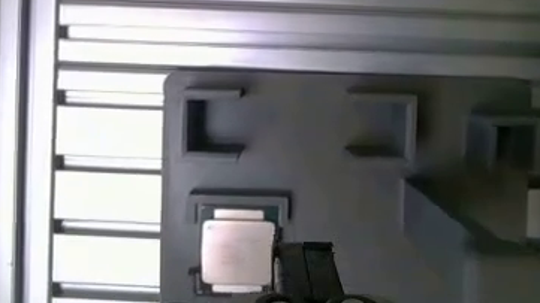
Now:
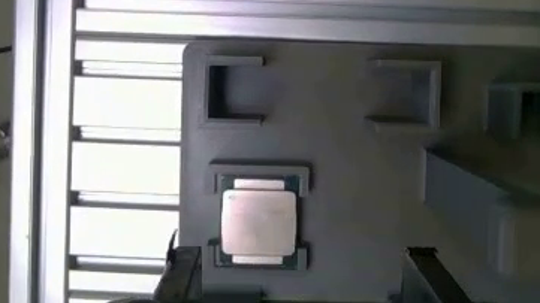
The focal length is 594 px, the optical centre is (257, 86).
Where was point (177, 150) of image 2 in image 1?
[159, 178]
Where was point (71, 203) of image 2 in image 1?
[54, 231]
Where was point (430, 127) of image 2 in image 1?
[406, 161]
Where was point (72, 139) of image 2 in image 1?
[55, 168]
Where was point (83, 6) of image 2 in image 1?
[65, 36]
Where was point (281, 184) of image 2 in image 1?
[261, 214]
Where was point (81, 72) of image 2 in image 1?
[64, 101]
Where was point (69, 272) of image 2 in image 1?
[52, 299]
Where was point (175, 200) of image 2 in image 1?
[157, 229]
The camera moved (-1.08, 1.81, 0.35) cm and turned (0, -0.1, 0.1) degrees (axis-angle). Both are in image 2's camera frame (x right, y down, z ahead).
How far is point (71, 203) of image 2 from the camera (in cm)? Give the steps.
Same point in image 1: (54, 231)
Lens distortion: small
Corrected for the turn = (54, 231) rotated by (0, 0.1, -0.1) degrees = (55, 231)
Disparity in y = 231 - 203 = 28 px
Pixels from centre = 231 - 86 = 145 px
Depth = (focal length × move down - pixels from centre × move ahead) / disparity = (594 × 1.81 - 145 × 0.35) / 28 = (1075.14 - 50.75) / 28 = 1024.39 / 28 = 36.6 cm
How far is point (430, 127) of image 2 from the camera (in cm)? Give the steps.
Same point in image 1: (406, 161)
Lens distortion: small
Corrected for the turn = (406, 161) rotated by (0, 0.1, -0.1) degrees = (407, 161)
Disparity in y = 161 - 127 = 34 px
Pixels from centre = 161 - 86 = 75 px
Depth = (focal length × move down - pixels from centre × move ahead) / disparity = (594 × 1.81 - 75 × 0.35) / 34 = (1075.14 - 26.25) / 34 = 1048.89 / 34 = 30.8 cm
